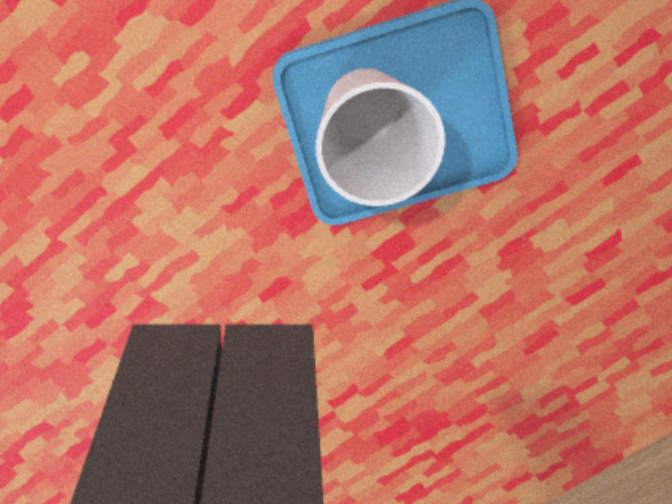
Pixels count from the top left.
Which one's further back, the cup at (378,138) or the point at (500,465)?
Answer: It's the point at (500,465).
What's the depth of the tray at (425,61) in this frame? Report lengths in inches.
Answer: Maybe 17.0 inches.
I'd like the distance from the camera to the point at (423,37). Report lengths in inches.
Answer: Roughly 16.8 inches.
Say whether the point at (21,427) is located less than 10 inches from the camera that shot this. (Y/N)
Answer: N
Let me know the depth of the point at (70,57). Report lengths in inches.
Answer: I'd say 16.4 inches.
